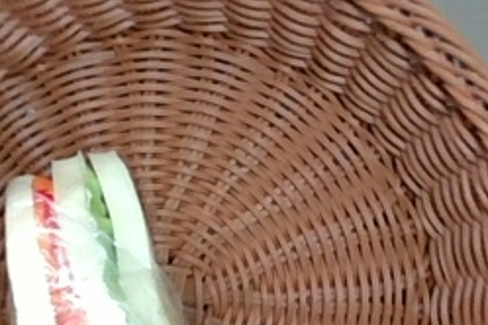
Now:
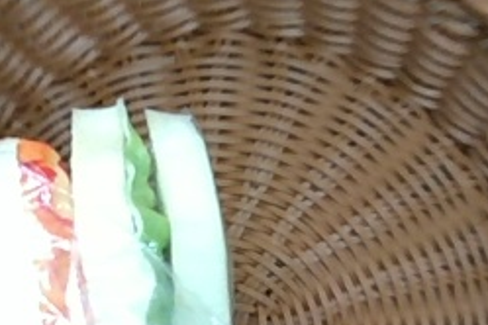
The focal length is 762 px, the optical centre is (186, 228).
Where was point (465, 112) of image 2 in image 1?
[366, 96]
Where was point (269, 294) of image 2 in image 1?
[203, 258]
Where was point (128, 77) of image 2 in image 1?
[73, 70]
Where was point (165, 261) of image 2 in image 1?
[104, 229]
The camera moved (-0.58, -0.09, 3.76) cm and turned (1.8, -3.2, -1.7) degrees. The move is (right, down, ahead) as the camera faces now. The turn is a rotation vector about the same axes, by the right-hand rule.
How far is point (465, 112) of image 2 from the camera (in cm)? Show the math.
Match in image 1: (366, 96)
Lens distortion: small
Without the rotation = (366, 96) rotated by (-1.8, 3.2, 1.7) degrees = (414, 125)
Shift in x = 414 - 465 = -51 px
Pixels from centre = 414 - 186 = 228 px
Depth = (focal length · move right - pixels from centre · move ahead) / shift = (762 · (-0.58) - 228 · 3.76) / (-51) = (-441.96 - 857.28) / (-51) = -1299.24 / (-51) = 25.5 cm
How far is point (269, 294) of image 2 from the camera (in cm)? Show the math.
Match in image 1: (203, 258)
Lens distortion: small
Without the rotation = (203, 258) rotated by (-1.8, 3.2, 1.7) degrees = (244, 283)
Shift in x = 244 - 269 = -25 px
Pixels from centre = 244 - 186 = 58 px
Depth = (focal length · move right - pixels from centre · move ahead) / shift = (762 · (-0.58) - 58 · 3.76) / (-25) = (-441.96 - 218.08) / (-25) = -660.04 / (-25) = 26.4 cm
